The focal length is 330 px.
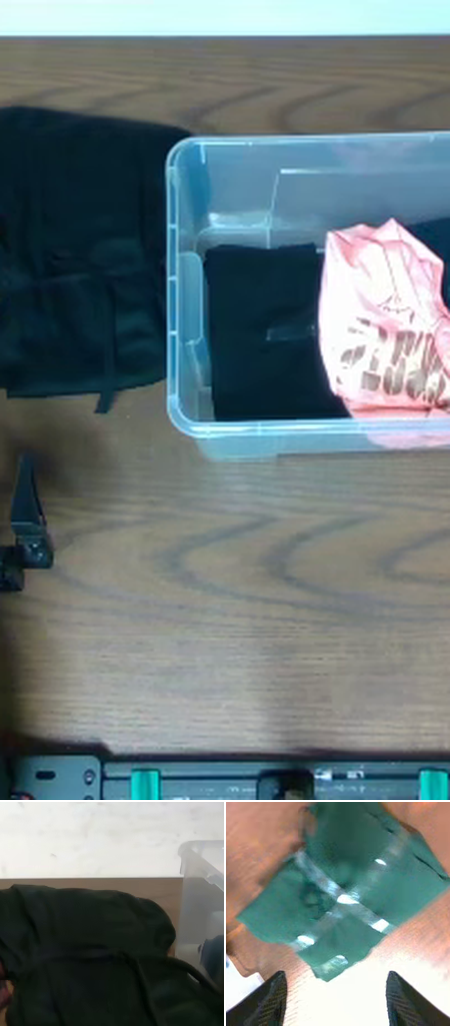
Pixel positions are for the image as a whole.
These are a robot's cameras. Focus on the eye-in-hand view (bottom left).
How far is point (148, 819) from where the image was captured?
1.935 feet

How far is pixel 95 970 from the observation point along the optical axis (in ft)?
0.97

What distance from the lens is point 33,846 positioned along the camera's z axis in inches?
22.43

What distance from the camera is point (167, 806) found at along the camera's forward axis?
1.924 ft

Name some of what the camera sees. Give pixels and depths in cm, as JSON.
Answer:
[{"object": "white wall", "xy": [20, 802], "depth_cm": 53.4}, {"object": "black garment", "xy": [97, 972], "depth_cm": 29.5}]

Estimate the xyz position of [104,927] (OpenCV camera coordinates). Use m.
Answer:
(-0.009, 0.014, 0.359)

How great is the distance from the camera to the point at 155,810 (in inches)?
23.06

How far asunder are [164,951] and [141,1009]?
0.355 feet

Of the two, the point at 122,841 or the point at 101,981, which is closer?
the point at 101,981

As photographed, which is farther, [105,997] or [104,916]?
[104,916]

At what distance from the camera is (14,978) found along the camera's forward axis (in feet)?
0.98

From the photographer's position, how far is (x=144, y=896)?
0.56 metres

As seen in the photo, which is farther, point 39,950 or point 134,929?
point 134,929

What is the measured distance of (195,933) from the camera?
38.2cm

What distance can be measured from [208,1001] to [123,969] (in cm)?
7.6

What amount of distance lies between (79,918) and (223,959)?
14.5cm

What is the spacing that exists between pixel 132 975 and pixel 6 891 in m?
0.18

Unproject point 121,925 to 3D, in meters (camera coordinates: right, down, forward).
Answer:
(0.008, 0.012, 0.366)
